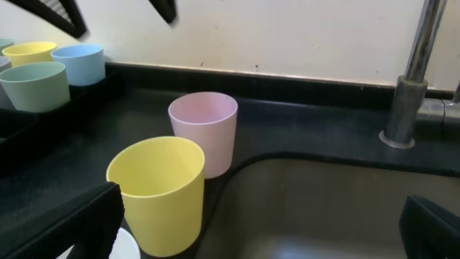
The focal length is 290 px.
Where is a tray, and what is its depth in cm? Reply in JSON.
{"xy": [21, 134], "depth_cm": 34.1}
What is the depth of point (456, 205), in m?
0.34
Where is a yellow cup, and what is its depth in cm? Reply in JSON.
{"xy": [156, 170], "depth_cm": 26.8}
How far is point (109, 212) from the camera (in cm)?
8.9
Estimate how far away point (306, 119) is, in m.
0.46
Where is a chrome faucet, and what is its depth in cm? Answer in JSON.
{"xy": [412, 107], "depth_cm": 36.9}
